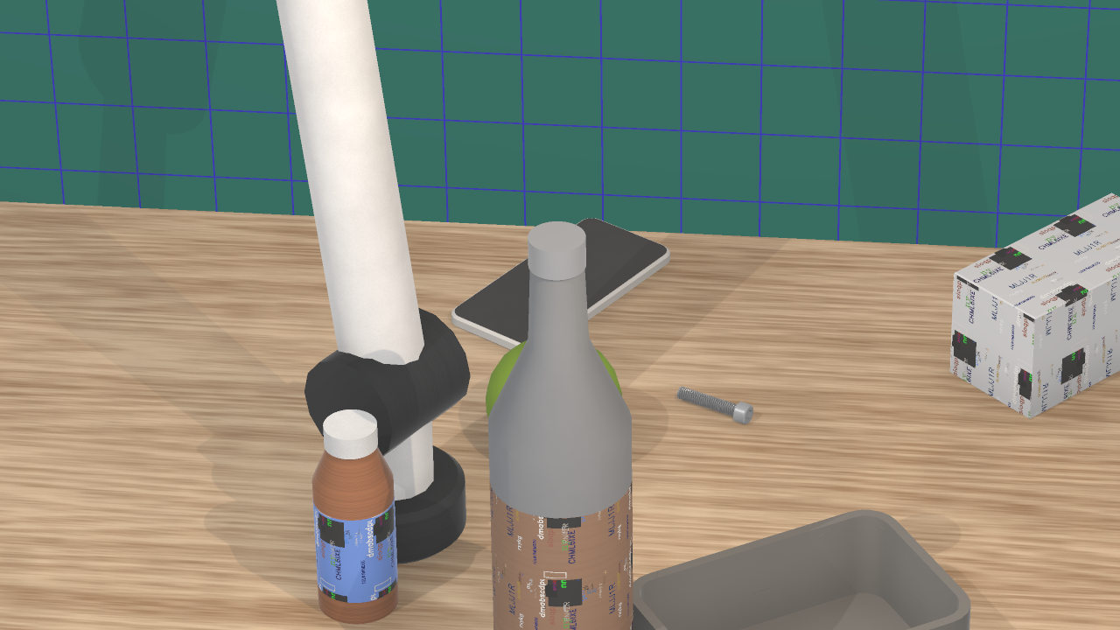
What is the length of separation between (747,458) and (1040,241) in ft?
0.75

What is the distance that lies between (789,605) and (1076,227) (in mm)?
354

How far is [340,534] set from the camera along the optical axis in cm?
251.4

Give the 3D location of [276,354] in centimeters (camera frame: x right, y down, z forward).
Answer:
(-17.5, 2.4, 277.7)

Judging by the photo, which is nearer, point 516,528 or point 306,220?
point 516,528

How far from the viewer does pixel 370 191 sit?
249.0 cm

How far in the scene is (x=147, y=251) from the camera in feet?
9.44

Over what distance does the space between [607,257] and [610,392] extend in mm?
490

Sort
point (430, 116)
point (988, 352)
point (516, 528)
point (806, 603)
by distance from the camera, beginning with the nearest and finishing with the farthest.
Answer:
1. point (516, 528)
2. point (806, 603)
3. point (988, 352)
4. point (430, 116)

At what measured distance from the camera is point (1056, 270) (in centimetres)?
271.0

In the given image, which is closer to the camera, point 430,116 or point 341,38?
point 341,38

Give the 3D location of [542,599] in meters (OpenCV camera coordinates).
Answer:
(-0.009, 0.152, 2.404)

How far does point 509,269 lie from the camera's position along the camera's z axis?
2.85m

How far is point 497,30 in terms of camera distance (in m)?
3.06

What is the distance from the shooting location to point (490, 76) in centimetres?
308.6

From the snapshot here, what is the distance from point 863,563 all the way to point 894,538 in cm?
3.5

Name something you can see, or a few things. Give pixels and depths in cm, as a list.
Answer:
- bottle (354, 522): 250.9 cm
- bolt (717, 404): 271.1 cm

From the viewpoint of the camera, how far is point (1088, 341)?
2.71 metres
